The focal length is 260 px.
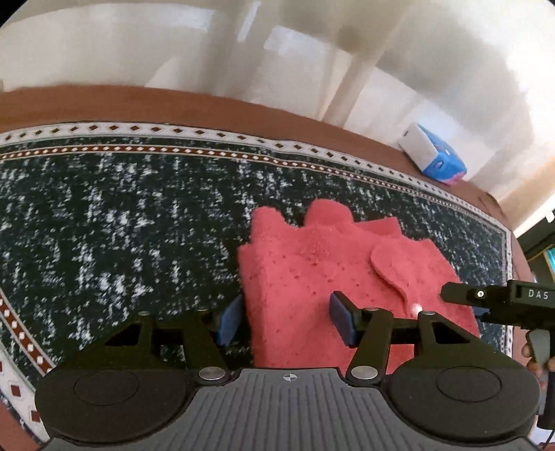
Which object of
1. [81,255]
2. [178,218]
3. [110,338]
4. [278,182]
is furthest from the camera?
[278,182]

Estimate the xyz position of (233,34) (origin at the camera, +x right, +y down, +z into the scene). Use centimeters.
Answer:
(-6.3, -23.5, 23.3)

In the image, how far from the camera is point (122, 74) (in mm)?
229

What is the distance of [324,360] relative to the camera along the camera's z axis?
0.13m

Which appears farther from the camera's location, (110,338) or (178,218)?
(178,218)

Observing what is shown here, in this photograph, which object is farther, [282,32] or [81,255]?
[282,32]

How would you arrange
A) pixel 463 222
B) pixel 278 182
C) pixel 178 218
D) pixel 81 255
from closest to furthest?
pixel 81 255, pixel 178 218, pixel 278 182, pixel 463 222

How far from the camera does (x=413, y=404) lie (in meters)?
0.04

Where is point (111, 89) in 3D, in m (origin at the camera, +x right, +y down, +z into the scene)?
(-0.210, -0.173, 0.220)

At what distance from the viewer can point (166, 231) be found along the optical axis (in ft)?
0.53

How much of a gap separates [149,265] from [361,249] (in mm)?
150

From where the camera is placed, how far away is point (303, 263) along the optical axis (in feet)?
0.54

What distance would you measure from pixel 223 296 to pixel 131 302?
0.06 metres

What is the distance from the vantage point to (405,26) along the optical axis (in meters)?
0.25

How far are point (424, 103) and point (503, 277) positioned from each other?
1.168 feet

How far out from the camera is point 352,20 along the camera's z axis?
237 mm

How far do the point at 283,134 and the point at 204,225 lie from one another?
16.5cm

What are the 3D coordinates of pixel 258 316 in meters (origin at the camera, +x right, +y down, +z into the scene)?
(-0.015, 0.043, 0.131)

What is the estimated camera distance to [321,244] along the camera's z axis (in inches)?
6.96

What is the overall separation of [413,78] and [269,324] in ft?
1.36

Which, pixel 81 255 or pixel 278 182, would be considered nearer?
pixel 81 255

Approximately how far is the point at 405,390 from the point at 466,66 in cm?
49.9

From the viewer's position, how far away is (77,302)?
111 mm
